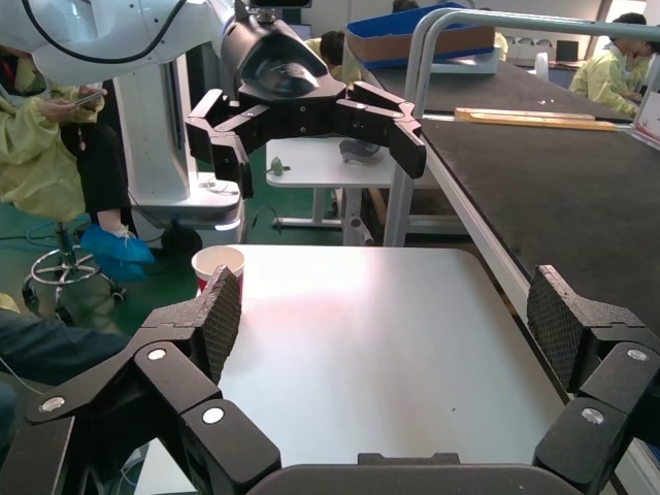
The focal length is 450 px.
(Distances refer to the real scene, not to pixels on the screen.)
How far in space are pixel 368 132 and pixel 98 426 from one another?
257 mm

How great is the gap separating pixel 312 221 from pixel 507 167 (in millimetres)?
1560

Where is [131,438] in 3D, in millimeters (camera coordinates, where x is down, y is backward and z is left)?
(41, -98, 43)

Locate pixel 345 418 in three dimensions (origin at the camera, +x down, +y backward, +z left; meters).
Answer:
(0.233, -0.609, -0.022)

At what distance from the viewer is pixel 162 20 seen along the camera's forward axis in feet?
1.62

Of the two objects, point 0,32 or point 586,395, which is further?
point 0,32

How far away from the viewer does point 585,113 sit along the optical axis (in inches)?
46.22

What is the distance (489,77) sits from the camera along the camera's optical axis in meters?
1.51

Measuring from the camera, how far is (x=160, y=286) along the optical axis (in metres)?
2.00

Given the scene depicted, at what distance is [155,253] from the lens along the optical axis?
221.1 cm

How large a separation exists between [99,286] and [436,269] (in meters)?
1.64

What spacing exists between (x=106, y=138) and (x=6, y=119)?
0.28 meters

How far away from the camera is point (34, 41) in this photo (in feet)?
1.52

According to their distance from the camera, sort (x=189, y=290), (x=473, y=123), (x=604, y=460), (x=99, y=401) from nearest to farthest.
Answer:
(x=604, y=460)
(x=99, y=401)
(x=473, y=123)
(x=189, y=290)

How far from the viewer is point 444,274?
88.0 cm

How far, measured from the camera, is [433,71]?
60.51 inches

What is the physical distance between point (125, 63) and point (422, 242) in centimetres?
86.5

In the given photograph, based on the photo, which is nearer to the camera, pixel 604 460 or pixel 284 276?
pixel 604 460

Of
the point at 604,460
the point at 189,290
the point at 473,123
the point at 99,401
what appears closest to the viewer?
the point at 604,460

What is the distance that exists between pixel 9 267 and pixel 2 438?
1.32 metres

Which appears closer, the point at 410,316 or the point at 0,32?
the point at 0,32

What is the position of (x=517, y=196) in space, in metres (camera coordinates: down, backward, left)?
(-0.084, -0.721, -0.307)

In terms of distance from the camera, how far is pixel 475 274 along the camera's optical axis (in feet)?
2.88
